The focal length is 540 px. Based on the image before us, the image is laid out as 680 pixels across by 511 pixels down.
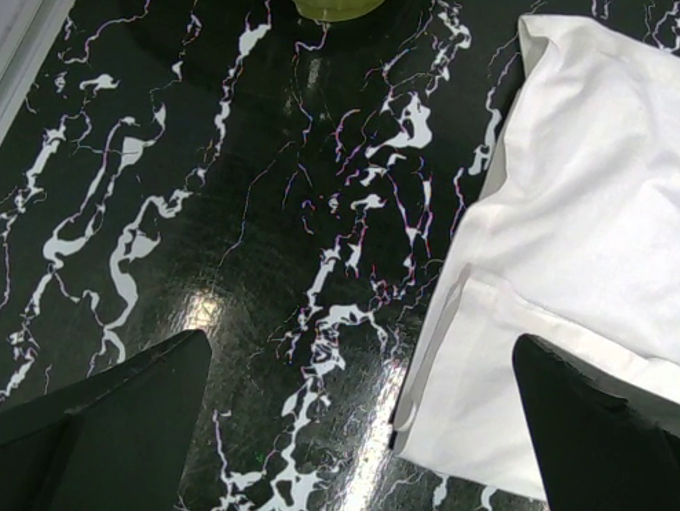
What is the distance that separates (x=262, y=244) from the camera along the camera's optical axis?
355 millimetres

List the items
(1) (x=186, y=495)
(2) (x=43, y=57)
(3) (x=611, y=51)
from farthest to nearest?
(3) (x=611, y=51)
(2) (x=43, y=57)
(1) (x=186, y=495)

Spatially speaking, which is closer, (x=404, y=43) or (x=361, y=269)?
(x=361, y=269)

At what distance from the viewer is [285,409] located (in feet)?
1.126

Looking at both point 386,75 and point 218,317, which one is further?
point 386,75

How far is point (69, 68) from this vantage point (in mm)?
357

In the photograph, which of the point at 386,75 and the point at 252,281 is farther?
the point at 386,75

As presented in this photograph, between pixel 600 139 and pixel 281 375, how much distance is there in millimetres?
279

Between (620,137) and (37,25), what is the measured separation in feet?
1.322

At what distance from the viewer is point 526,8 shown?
395 mm

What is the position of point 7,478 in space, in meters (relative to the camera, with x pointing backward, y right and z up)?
(-0.068, -0.042, -0.028)

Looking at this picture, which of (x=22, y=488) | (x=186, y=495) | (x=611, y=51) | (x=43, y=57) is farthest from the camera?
(x=611, y=51)

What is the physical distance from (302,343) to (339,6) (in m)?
0.217

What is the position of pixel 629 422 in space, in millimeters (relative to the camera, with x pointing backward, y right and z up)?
(-83, 47, -27)

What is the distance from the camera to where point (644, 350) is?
14.30 inches

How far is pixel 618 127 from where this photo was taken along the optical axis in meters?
0.382

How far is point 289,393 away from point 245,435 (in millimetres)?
38

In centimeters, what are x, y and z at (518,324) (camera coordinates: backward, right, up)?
(-35.0, 11.9, -4.6)

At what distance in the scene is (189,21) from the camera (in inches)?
14.52

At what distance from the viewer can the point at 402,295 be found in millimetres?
359

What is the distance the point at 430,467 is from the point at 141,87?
1.018 feet

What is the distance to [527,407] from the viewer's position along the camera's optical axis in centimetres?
13.7

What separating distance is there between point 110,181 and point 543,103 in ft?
0.974
